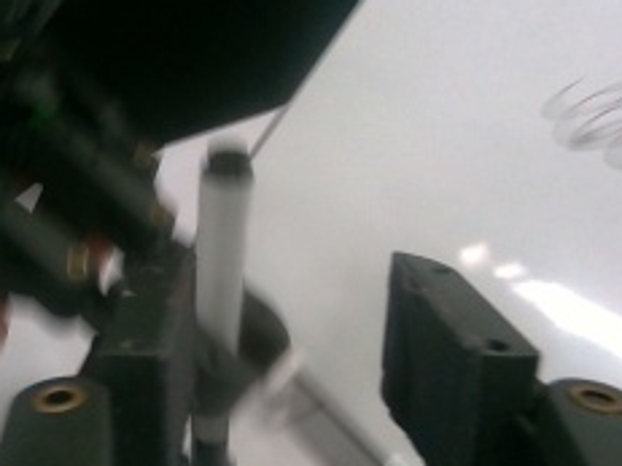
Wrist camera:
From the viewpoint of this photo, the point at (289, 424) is 28 cm away.
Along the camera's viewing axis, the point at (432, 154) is 28 cm out.
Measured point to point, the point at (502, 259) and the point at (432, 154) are 6 cm apart.
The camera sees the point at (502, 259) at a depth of 24 cm.
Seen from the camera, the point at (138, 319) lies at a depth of 8 cm.
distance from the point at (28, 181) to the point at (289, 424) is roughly 17 cm
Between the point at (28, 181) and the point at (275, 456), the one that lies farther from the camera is the point at (275, 456).
